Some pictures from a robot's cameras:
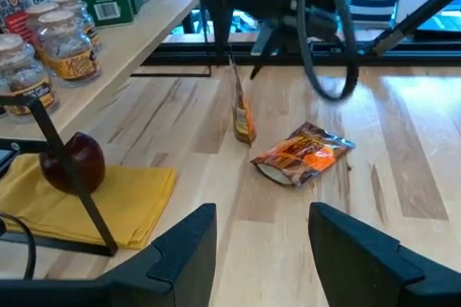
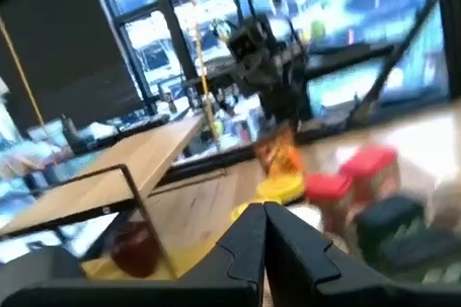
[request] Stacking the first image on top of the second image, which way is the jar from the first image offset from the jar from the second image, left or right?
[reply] Left
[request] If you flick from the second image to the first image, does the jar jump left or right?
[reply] Left
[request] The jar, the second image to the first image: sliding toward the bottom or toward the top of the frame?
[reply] Toward the top
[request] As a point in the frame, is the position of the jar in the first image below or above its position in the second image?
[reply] Above
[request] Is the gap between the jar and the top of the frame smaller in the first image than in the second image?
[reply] Yes
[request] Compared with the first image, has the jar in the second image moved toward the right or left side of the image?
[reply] Right
